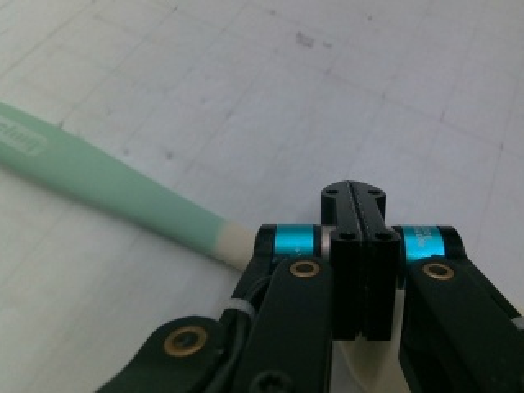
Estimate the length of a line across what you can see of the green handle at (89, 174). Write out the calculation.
True span ≈ 1.7 cm
Edge pixels: (79, 198), (101, 150)
Span in the image = √((101 − 79)² + (198 − 150)²) = 53 px
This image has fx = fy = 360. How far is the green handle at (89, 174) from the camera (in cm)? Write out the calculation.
Depth = focal length × true span ÷ span in the image = 360 × 1.7 ÷ 53 = 11.5 cm
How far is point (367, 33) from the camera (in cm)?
15.3
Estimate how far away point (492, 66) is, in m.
0.152
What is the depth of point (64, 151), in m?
0.115
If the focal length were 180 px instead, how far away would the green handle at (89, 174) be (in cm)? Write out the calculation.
Depth = focal length × true span ÷ span in the image = 180 × 1.7 ÷ 53 = 5.8 cm
